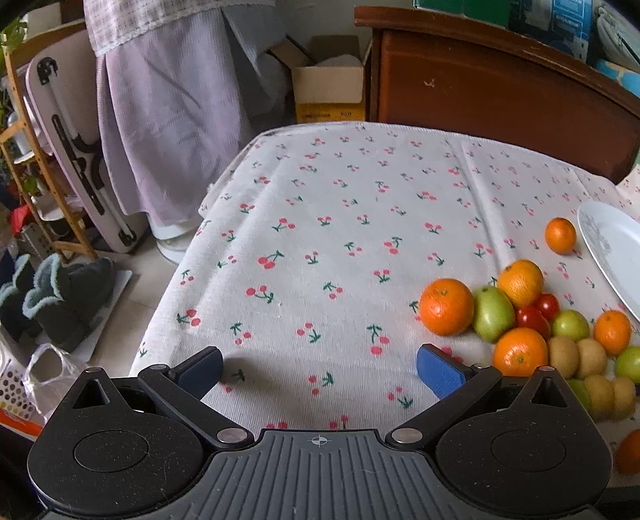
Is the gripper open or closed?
The gripper is open.
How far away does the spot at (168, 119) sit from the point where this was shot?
15.8 inches
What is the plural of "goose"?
Geese
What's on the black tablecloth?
The tablecloth is white; fruit is on it.
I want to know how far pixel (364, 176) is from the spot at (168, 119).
14.3 inches
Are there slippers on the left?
Yes, there are dark grey slippers on the left.
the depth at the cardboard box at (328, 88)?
17.0 inches
